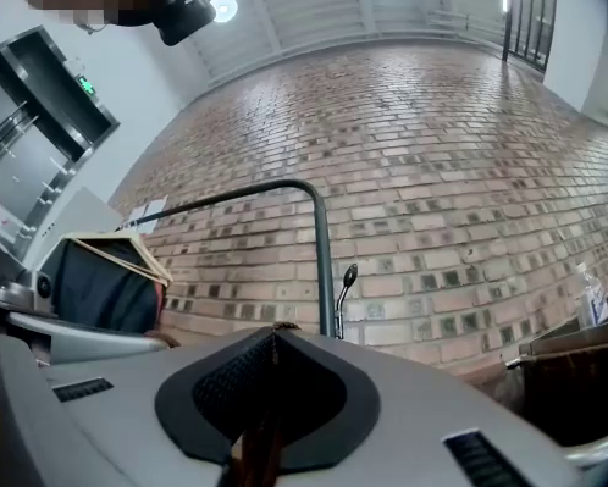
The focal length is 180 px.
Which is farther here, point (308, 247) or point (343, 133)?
point (343, 133)

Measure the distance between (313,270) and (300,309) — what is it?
0.397 ft

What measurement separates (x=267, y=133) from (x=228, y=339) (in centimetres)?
121.2

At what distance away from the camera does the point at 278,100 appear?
129.8cm

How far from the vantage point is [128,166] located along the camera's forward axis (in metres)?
1.721

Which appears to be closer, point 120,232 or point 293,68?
point 120,232

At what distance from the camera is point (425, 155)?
666mm

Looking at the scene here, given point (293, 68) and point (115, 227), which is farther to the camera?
point (293, 68)

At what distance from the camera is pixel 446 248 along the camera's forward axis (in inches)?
19.49

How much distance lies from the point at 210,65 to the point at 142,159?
9.304 ft

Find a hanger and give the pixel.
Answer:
(106, 282)

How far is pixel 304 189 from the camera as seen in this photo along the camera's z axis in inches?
17.06

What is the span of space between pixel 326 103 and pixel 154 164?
174.3 centimetres

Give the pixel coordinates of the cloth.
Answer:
(253,460)

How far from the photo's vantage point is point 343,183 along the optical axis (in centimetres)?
69.1

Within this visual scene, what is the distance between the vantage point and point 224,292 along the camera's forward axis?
1.919 ft

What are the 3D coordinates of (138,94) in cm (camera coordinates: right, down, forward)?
(-250.4, -233.7, 165.0)

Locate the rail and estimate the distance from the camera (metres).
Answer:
(321, 253), 0.331 metres

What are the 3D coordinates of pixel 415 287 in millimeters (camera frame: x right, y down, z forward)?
(305, 120, 471)

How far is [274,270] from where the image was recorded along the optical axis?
1.922ft
